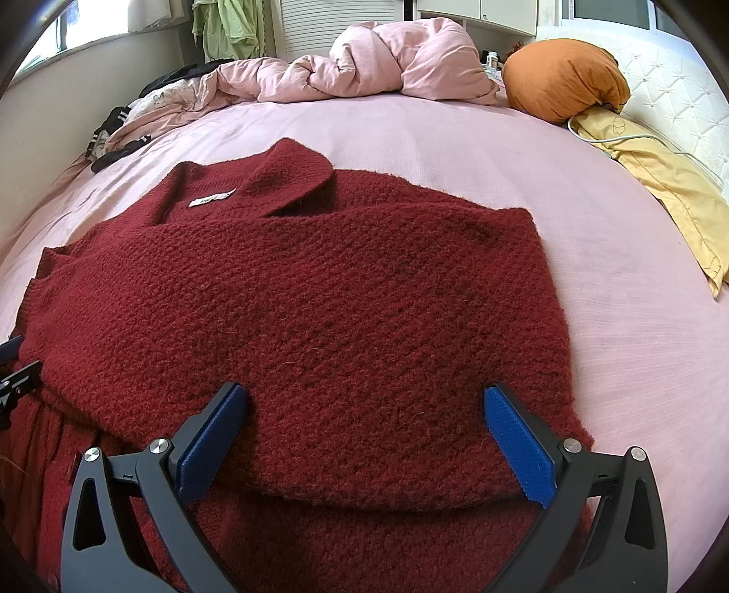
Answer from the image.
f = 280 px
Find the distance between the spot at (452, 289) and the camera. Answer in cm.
Roughly 12.1cm.

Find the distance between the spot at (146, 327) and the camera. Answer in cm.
Roughly 11.1cm.

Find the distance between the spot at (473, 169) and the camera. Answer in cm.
Roughly 24.0cm.

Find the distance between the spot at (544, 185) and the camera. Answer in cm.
Roughly 22.4cm.

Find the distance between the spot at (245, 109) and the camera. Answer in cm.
Roughly 54.9cm.

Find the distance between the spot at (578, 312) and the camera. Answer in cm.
Roughly 12.7cm.

